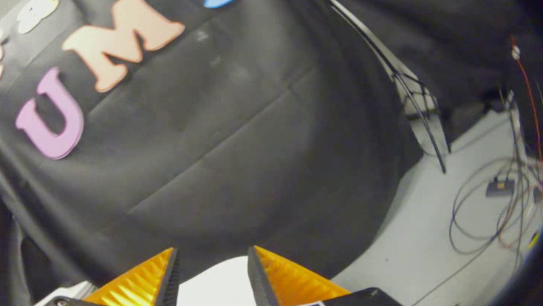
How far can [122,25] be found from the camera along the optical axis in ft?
1.98

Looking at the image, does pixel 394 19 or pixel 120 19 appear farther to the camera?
pixel 394 19

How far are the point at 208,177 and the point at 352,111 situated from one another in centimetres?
52.7

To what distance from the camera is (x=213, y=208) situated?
26.66 inches

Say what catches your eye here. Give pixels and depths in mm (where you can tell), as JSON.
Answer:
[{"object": "black cloth wall", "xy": [216, 131], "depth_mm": 672}, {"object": "pale floor", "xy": [423, 242]}, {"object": "thin stand leg", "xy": [419, 116]}]

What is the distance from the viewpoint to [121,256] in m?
0.62

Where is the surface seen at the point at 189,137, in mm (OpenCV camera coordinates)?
(-236, -53, 660)

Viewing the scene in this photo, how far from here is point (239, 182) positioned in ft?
2.25

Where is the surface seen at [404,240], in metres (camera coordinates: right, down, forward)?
(0.443, 0.312, 0.616)

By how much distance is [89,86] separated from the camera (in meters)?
0.59

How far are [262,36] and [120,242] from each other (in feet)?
2.99

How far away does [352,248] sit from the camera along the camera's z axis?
0.77 m

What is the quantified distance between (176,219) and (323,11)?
103.6cm

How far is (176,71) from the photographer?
65.1 centimetres

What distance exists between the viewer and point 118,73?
611 millimetres

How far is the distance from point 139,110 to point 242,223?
0.51m
